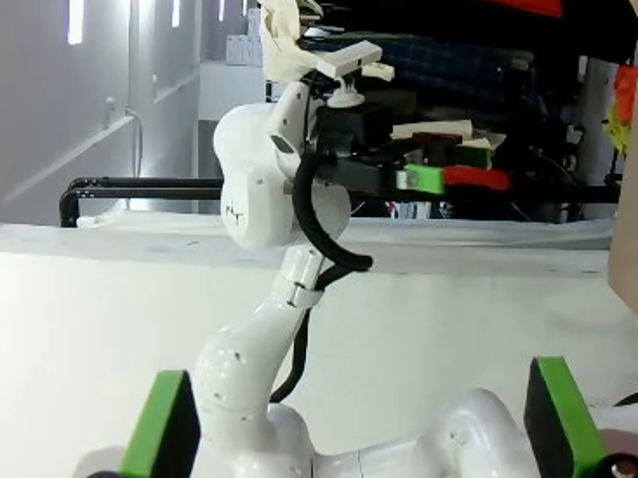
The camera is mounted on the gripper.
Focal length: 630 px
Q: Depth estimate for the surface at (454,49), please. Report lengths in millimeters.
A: Depth: 1756 mm.
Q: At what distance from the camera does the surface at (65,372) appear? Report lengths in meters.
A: 1.710 m.
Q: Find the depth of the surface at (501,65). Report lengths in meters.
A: Looks like 1.770 m.
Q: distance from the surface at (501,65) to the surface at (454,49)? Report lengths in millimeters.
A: I'd say 152 mm.
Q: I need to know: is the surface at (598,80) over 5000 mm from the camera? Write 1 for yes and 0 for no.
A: 0
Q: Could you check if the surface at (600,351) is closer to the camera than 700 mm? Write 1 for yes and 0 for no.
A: 0
